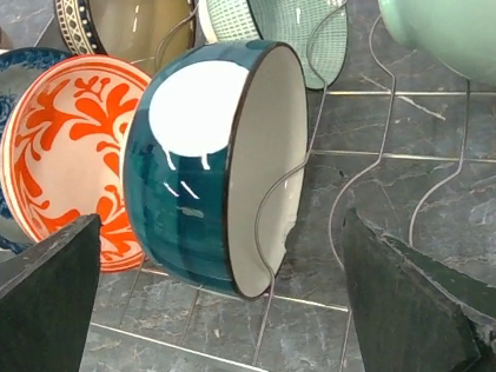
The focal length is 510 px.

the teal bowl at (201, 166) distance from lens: 17.4 cm
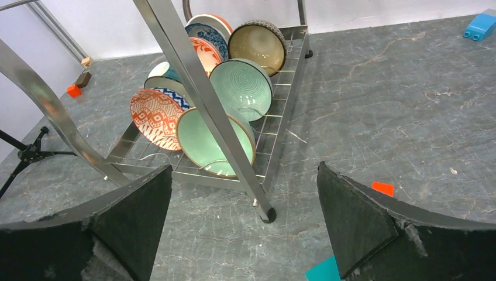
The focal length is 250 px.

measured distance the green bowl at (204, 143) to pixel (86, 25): 70.9 cm
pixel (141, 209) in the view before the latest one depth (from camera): 19.1 cm
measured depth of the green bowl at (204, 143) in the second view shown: 38.2 cm
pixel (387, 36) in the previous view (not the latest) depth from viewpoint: 36.2 cm
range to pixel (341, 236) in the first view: 29.7 cm
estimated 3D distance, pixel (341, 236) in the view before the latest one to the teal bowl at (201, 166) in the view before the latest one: 14.6 cm
